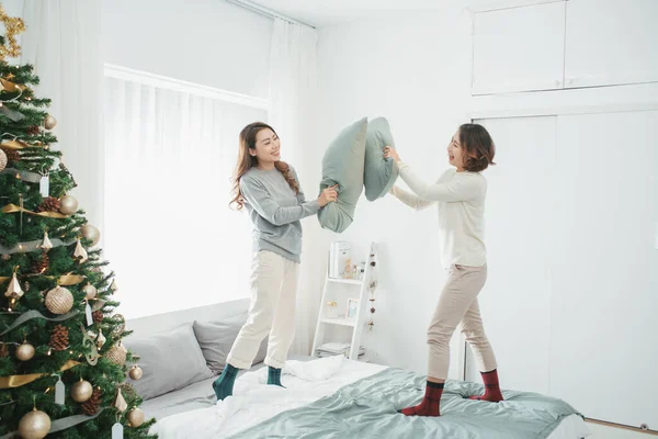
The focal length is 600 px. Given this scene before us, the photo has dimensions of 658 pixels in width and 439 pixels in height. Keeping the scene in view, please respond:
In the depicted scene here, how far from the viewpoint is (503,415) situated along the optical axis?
2.42 meters

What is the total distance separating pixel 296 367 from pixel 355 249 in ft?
4.77

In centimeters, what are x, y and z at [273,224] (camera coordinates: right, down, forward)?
(-26, 2, 277)

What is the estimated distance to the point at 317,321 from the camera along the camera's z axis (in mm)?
4422

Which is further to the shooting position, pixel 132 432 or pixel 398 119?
pixel 398 119

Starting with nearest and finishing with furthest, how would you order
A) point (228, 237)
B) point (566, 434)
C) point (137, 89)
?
point (566, 434), point (137, 89), point (228, 237)

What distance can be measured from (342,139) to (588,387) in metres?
2.17

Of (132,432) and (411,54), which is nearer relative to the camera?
(132,432)

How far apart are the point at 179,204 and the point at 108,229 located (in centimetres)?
55

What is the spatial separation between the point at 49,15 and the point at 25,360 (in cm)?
177

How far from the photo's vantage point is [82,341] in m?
1.47

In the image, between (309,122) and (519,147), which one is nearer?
(519,147)

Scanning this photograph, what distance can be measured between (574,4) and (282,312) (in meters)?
2.45

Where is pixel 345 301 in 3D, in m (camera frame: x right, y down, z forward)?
(0.13, 0.60, 4.42)

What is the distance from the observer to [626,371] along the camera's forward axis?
3.42 meters

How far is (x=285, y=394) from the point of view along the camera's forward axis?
2.66m

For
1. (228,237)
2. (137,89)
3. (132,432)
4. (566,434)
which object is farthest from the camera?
(228,237)

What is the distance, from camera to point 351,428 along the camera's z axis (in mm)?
2270

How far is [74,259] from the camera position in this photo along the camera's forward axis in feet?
4.88

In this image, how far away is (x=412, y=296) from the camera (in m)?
4.11

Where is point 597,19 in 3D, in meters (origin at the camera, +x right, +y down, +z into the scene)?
(1.54, -1.15, 3.44)

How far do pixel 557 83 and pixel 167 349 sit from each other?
2667mm

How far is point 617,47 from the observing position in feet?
11.1
